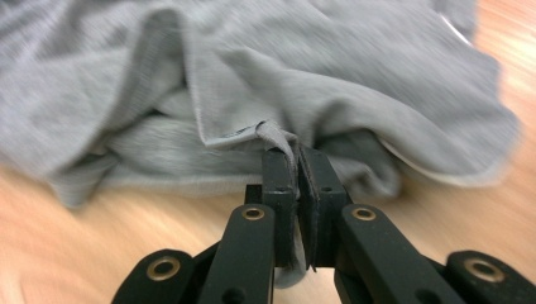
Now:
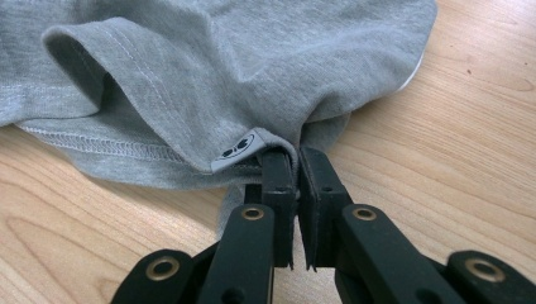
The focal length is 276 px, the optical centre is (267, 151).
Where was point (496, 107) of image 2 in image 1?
out of view
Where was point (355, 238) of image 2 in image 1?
on the gripper
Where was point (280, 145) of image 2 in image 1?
moved
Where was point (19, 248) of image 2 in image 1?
out of view
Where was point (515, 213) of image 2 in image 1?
out of view
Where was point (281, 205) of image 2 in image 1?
on the gripper
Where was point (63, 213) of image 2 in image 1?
out of view
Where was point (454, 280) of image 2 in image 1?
on the gripper
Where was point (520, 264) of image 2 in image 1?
out of view
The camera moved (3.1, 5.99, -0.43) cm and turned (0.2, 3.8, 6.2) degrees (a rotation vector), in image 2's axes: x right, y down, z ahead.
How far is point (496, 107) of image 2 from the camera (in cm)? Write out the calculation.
In image 1: out of view, so can't triangulate
Depth ≈ 17.2 cm
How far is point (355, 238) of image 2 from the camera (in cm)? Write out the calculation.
In image 1: it moves with the camera, so can't triangulate
Depth ≈ 6.2 cm
